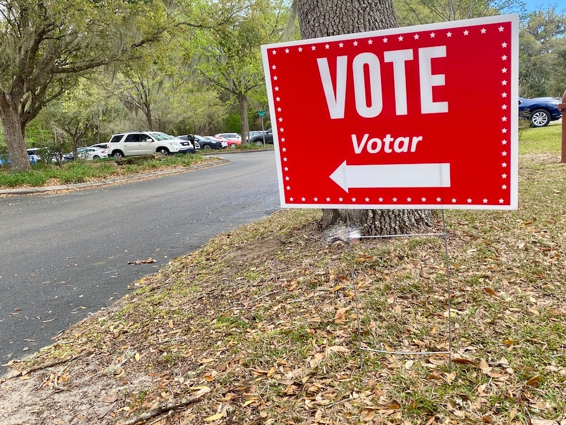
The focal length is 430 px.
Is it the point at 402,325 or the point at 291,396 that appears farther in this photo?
the point at 402,325

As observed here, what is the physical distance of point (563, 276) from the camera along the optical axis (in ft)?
9.43

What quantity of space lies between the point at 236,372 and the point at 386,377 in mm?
856

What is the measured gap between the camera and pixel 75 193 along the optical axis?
13155 millimetres

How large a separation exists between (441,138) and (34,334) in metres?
3.60

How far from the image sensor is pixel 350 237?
8.07 ft

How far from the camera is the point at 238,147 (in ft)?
99.9

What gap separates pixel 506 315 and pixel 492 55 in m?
1.50

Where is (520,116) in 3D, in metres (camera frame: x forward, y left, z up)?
(16.62, -9.10, 3.65)

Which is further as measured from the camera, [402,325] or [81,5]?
[81,5]

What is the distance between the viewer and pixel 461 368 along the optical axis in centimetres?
220

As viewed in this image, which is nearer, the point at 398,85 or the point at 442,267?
the point at 398,85

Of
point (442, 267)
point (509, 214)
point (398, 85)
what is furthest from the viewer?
point (509, 214)

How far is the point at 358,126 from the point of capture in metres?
2.18

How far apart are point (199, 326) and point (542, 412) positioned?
7.15 feet

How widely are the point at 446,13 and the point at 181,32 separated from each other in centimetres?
961

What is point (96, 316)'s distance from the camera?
3.94 meters

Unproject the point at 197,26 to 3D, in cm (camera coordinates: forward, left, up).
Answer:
(1631, 321, 695)

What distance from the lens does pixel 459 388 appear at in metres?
2.06

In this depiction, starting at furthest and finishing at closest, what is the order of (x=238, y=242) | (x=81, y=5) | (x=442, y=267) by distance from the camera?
(x=81, y=5)
(x=238, y=242)
(x=442, y=267)

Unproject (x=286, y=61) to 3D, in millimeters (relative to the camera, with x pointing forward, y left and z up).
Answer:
(2293, -20, 794)

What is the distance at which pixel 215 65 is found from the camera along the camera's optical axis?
28030mm

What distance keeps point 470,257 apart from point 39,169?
1715cm
